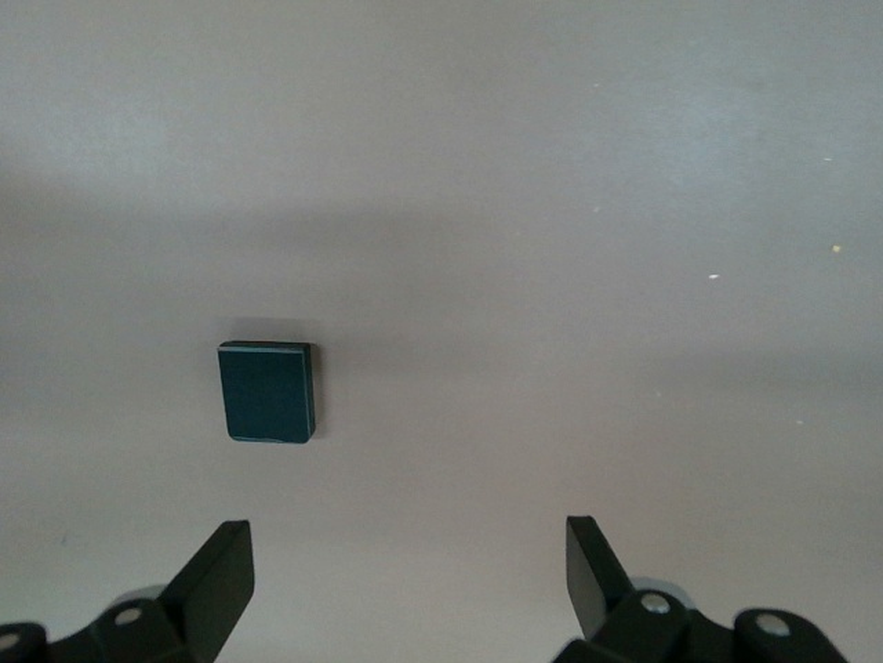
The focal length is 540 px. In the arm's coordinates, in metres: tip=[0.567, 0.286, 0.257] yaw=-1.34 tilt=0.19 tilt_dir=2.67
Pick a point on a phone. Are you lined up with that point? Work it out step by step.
Phone: pixel (266, 390)
Going straight down, the gripper lands at: (470, 323)
Gap right in the image ≈ -0.161 m
Gap up in the image ≈ -0.054 m
Image right, in the arm's axes = (cos(yaw), sin(yaw)) = (cos(-1.34), sin(-1.34)) = (0.229, -0.973)
Image up, in the arm's axes = (-sin(yaw), cos(yaw)) = (0.973, 0.229)
Move = gap right × image right + gap up × image up = -0.161 × (0.229, -0.973) + (-0.054) × (0.973, 0.229) = (-0.089, 0.144) m
New position = tip + move = (0.567, 0.286) + (-0.089, 0.144) = (0.478, 0.430) m
Distance to move = √((-0.089)² + 0.144²) = 0.169 m
Lined up (within 0.02 m)? 0.169 ≥ 0.02, so no
